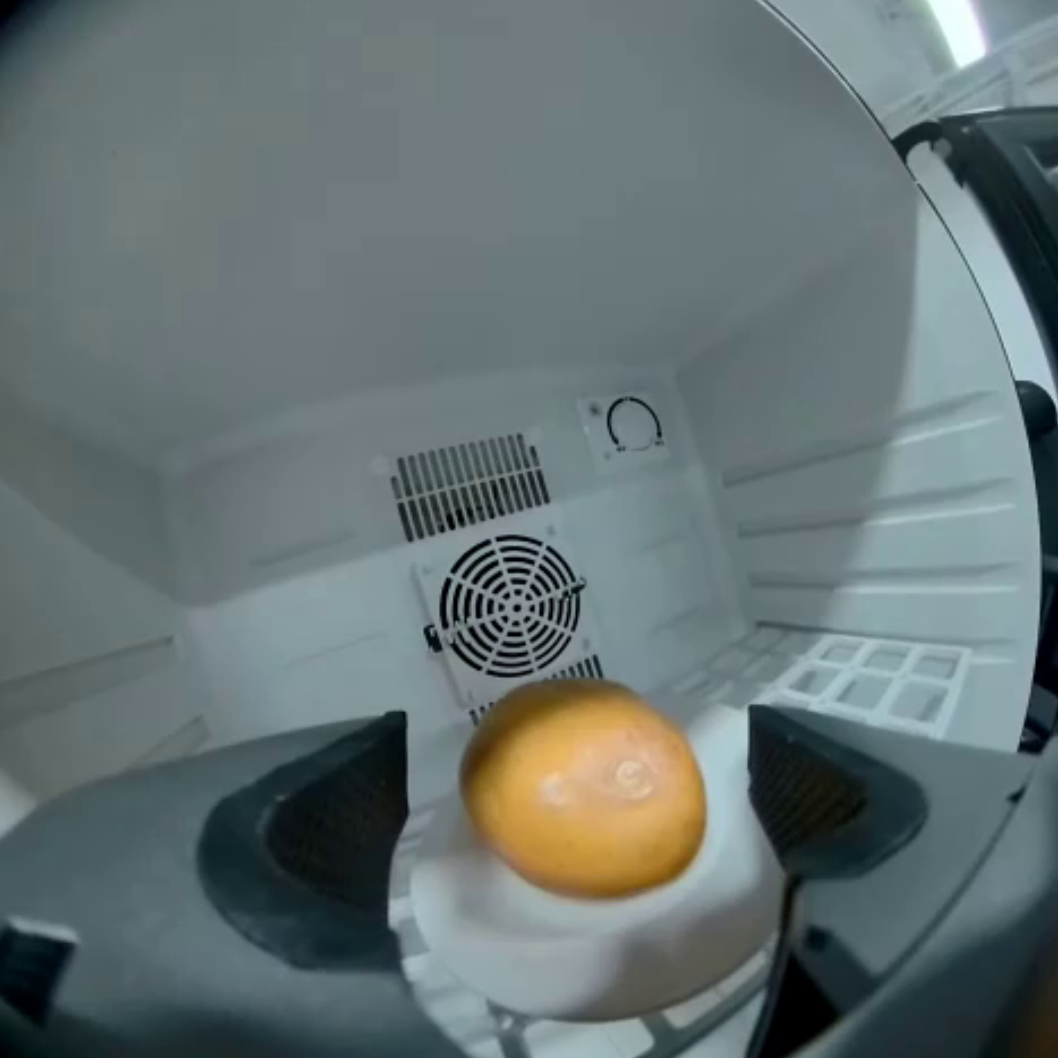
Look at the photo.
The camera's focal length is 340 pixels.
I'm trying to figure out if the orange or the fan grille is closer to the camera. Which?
That would be the orange.
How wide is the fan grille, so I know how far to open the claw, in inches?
I'd say 3.3 in.
